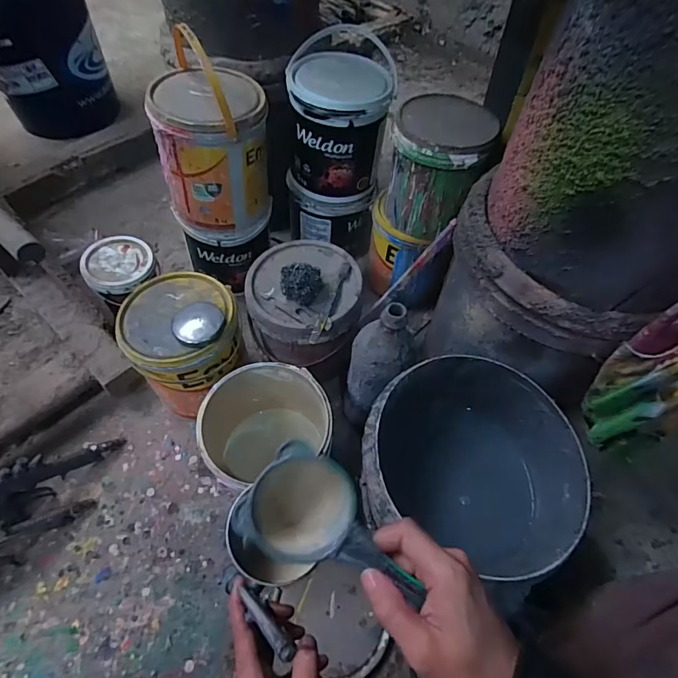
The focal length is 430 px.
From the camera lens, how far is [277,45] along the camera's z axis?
2.400 ft

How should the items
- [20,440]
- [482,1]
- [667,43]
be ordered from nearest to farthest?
[667,43]
[20,440]
[482,1]

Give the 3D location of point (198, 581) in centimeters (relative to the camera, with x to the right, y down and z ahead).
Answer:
(-21.4, 36.9, 65.4)

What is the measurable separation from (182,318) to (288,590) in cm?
43.7

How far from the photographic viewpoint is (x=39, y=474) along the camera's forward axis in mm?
666

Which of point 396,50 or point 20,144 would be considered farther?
point 396,50

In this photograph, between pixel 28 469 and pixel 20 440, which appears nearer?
pixel 28 469

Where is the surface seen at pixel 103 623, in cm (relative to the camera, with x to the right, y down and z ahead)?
(-33.9, 40.9, 61.7)

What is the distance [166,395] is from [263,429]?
187 mm

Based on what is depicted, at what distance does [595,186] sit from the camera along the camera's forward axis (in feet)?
1.236

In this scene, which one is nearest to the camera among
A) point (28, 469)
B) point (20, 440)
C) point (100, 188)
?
point (28, 469)

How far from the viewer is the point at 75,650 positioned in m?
0.598

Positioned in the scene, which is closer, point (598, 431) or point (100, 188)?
point (598, 431)

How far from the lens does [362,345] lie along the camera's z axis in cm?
59.6

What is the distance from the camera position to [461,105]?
69.5 centimetres

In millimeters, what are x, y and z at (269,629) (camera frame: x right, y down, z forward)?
(-57, 238, 353)

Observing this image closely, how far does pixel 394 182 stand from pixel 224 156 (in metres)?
0.280

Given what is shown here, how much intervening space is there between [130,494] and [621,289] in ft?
2.486

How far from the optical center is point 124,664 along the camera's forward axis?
0.593 meters

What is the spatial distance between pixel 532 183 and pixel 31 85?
1.236 meters

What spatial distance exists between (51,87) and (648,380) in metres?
1.388

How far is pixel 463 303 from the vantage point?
0.618 metres

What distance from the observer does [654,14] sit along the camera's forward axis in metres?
0.287
